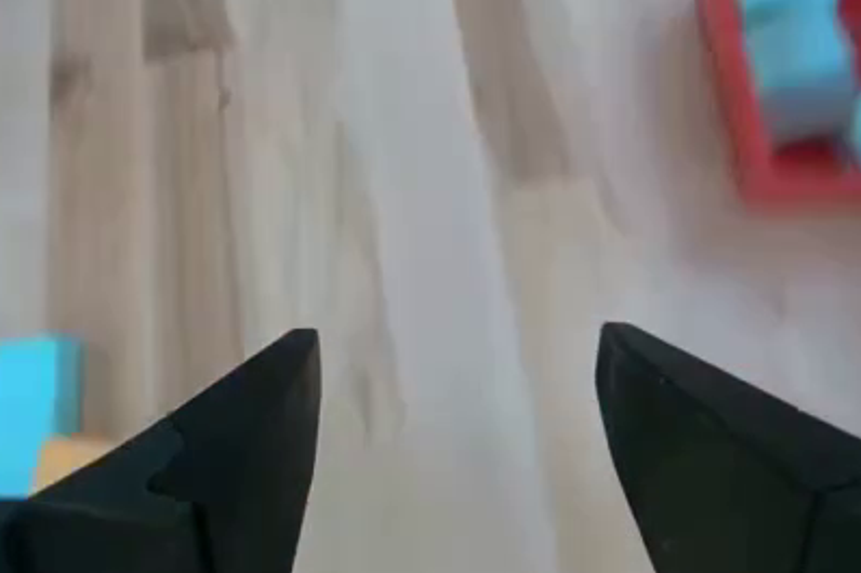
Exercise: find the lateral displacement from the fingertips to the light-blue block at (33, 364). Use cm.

13.7cm left

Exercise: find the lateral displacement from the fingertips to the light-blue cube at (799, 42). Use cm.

11.2cm right

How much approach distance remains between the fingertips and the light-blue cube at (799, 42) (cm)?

12.1cm

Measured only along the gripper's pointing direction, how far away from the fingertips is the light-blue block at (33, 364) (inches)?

4.6in

